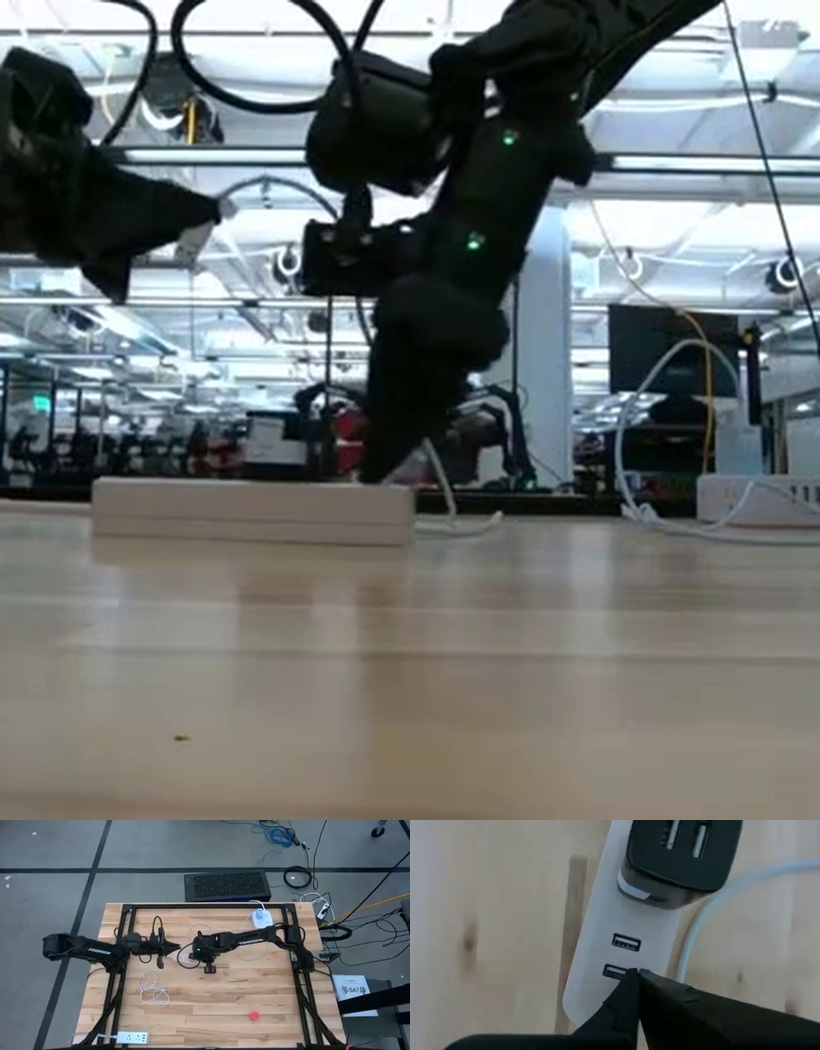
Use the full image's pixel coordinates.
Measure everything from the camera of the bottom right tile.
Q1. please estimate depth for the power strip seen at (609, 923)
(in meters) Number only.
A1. 0.113

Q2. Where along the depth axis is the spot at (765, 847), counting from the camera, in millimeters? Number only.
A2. 161

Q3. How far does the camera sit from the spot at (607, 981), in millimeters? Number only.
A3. 113

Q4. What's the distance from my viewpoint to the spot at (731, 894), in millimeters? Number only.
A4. 159

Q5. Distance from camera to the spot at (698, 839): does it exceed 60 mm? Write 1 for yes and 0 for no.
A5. 1

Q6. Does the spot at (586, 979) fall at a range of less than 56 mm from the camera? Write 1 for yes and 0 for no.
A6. 0

